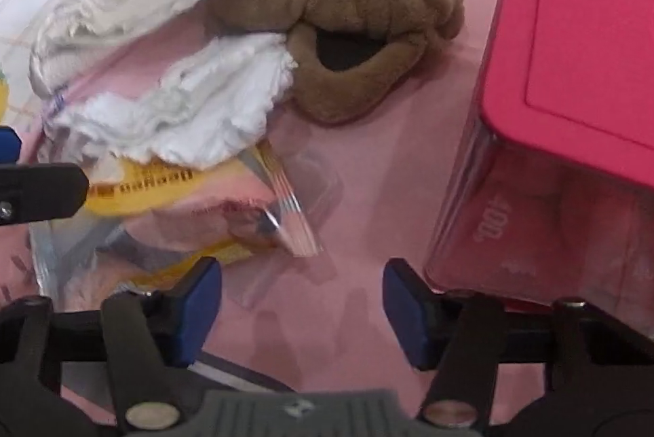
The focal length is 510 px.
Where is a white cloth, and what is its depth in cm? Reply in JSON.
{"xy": [211, 102], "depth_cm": 20.9}
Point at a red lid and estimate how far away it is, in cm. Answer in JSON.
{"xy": [641, 59], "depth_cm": 11.6}
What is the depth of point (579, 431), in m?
0.05
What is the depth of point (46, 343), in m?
0.07
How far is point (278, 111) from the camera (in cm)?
26.3
